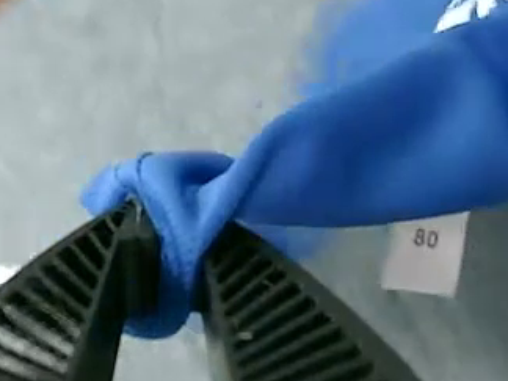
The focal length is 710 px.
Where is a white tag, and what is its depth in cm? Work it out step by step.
Position in the image: (425, 248)
Edge pixels: (390, 245), (461, 255)
Apparent size = √((461 - 390)² + (255 - 245)²) = 72 px
True size ≈ 3.5 cm
Depth = focal length · true size / apparent size = 710 · 3.5 / 72 = 34.5 cm
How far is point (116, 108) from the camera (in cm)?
50.4
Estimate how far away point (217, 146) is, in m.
0.456
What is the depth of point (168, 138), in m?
0.474
